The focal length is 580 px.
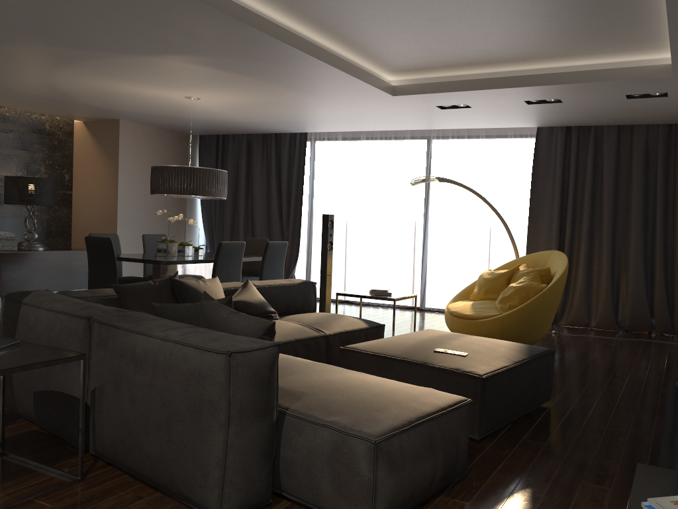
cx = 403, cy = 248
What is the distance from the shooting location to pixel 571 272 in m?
7.40

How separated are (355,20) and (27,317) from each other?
2.91 metres

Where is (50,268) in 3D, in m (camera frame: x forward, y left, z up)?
(7.52, 4.55, -0.25)

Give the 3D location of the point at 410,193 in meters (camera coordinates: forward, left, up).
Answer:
(8.42, -0.11, 0.79)

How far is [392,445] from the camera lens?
222 cm

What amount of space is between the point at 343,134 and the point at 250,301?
197 inches

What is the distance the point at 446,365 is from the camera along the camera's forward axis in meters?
3.34

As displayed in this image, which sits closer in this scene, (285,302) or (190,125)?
(285,302)

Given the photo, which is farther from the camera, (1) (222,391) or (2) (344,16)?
(2) (344,16)

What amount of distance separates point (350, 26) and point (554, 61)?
187 cm

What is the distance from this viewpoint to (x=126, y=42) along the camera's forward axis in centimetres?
448

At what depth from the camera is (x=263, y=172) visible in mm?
9107

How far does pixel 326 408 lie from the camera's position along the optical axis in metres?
2.43

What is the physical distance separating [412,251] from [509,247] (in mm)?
1408

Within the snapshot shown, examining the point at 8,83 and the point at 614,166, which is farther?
the point at 614,166

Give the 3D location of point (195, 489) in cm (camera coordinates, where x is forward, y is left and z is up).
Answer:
(225, 80, -93)

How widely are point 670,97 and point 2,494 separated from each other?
573 centimetres

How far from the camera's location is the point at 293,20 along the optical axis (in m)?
4.37

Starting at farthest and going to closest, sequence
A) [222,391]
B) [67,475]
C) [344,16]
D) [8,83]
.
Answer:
[8,83], [344,16], [67,475], [222,391]

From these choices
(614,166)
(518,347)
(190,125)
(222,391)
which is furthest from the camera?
(190,125)

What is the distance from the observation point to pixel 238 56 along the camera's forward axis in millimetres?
4714

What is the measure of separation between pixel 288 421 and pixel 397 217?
6.20 metres

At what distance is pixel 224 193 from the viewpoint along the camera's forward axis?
642 cm
